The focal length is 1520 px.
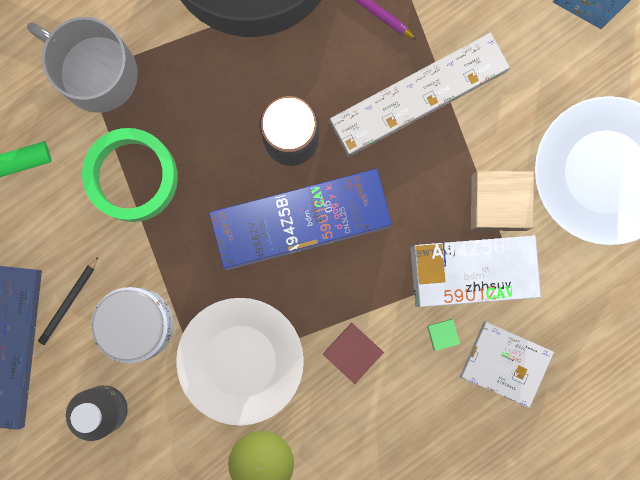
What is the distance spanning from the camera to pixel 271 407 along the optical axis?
5.520ft

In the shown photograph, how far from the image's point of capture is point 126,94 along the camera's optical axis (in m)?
1.687

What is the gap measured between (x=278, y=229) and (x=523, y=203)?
0.874 ft

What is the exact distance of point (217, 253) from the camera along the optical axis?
1.705 meters

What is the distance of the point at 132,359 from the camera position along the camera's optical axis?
160.4 centimetres

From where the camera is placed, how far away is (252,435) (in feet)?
5.415

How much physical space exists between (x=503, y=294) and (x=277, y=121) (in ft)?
1.001

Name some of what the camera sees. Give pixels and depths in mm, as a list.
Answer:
- box (419, 94): 1678 mm
- pencil (67, 302): 1694 mm

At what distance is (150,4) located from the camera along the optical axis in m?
1.718

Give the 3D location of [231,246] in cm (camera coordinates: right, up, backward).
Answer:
(-9.5, -0.7, -163.3)

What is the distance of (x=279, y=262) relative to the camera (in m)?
1.705

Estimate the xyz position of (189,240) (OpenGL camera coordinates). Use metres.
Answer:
(-0.146, -0.001, -1.706)

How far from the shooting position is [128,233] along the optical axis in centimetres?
170.6

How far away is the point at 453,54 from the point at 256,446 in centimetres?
48.0

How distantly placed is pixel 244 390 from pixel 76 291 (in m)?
0.217
